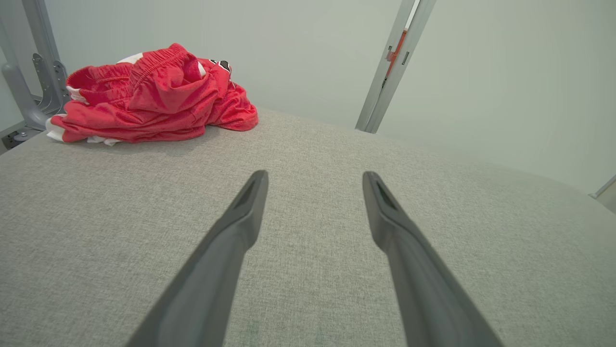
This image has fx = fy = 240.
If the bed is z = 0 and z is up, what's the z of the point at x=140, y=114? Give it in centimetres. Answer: It's 4.3 cm up.
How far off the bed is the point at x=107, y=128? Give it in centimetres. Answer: It's 2.3 cm up.
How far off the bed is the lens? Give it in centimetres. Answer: It's 19.2 cm up.
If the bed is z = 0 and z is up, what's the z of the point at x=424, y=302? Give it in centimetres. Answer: It's 13.8 cm up.
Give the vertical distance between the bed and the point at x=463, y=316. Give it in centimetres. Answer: Its height is 14.2 cm.
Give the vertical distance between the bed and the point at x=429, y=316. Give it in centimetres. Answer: It's 13.9 cm up.
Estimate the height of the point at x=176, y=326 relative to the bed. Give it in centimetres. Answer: It's 12.7 cm up.
